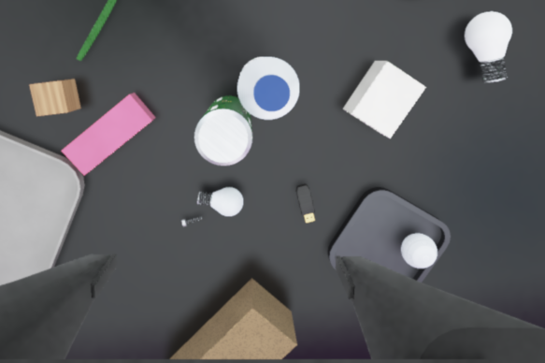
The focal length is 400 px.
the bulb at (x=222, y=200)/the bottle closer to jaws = the bottle
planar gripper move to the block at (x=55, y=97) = 208 millimeters to the left; 20 millimeters up
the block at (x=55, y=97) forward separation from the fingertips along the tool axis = 348 millimeters
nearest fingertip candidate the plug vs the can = the can
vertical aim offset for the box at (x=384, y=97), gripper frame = 20 millimeters up
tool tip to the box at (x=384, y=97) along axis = 340 millimeters
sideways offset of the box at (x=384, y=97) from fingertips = 162 millimeters to the right
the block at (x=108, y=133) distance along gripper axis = 365 millimeters
